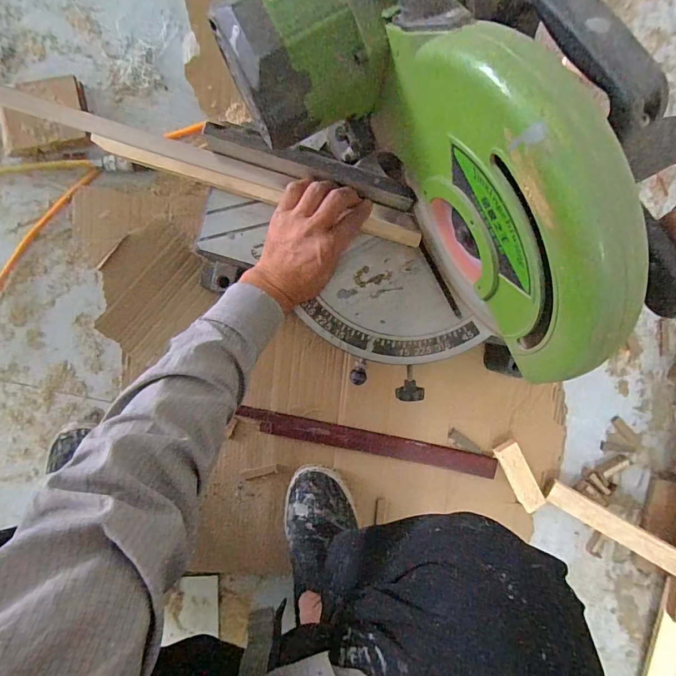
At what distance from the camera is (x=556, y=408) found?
580 millimetres

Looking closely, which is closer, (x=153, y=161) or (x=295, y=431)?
(x=153, y=161)

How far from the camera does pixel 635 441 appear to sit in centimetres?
59.2

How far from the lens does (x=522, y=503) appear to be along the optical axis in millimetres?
574

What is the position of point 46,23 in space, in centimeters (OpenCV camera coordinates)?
(-35.9, -38.8, 46.9)

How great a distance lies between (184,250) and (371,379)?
31.5cm

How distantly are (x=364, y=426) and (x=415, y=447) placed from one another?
8.3cm

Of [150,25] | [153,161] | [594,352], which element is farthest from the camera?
[150,25]

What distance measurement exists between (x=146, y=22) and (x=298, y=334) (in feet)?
1.428

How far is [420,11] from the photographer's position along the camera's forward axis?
23.2 cm

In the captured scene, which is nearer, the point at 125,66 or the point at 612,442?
the point at 125,66

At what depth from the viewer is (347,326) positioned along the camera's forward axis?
0.468 meters

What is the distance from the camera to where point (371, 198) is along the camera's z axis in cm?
42.9

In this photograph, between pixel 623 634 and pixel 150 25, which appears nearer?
pixel 150 25

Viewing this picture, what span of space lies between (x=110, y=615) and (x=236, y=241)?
362mm

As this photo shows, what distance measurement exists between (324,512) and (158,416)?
1.063ft

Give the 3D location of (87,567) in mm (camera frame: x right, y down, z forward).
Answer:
(-138, 126, 210)

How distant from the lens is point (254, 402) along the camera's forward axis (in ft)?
1.766

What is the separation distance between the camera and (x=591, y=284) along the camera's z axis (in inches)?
8.27

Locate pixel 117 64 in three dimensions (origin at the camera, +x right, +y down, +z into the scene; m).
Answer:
(-0.279, -0.345, 0.480)

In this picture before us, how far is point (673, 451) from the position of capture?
592 mm

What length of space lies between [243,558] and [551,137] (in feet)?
2.025

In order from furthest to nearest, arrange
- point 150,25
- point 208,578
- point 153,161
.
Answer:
point 208,578 → point 150,25 → point 153,161
